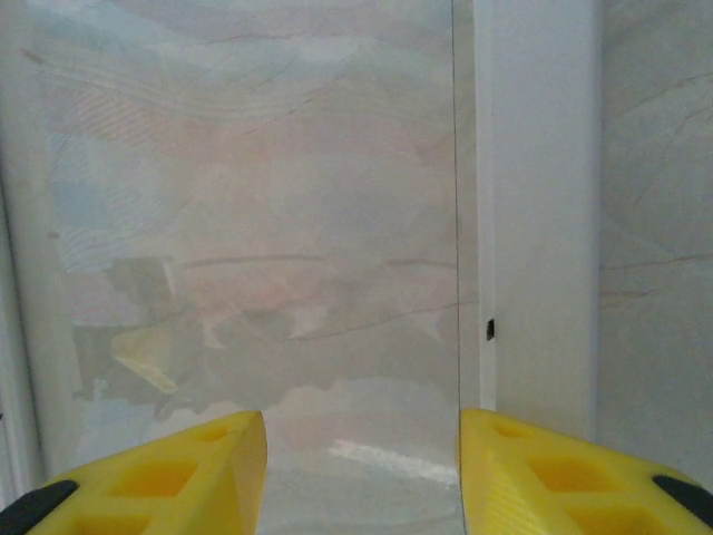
depth of the spot at [52, 208]
In inches, please.

9.5

Tell me the distance between the spot at [672, 137] and the spot at [644, 337]. In inches, please.

1.7

What's the depth to the spot at [644, 337], in inches?

3.8

Pick the nearer of the spot at [435, 378] and the spot at [515, 310].

spot at [515, 310]

Which is farther from the spot the photo was taken from, the spot at [406, 507] or the spot at [656, 430]?

spot at [406, 507]

What's the depth to the spot at [672, 137], in inches?

3.6

